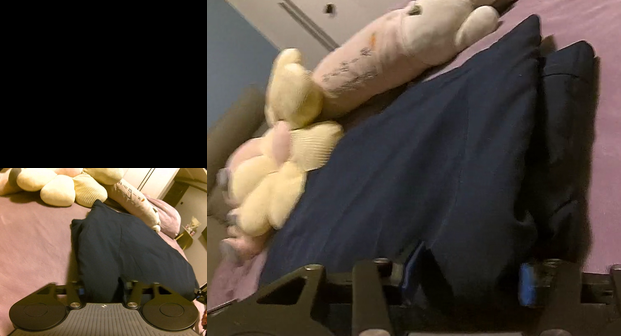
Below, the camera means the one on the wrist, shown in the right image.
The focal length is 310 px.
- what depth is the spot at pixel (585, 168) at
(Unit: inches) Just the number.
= 6.4
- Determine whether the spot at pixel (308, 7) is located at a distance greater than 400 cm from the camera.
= No
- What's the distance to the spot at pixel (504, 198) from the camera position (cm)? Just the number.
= 12.1
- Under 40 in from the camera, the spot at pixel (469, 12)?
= Yes
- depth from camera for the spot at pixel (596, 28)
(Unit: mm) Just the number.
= 249
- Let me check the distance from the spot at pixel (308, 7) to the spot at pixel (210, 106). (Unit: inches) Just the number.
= 39.7
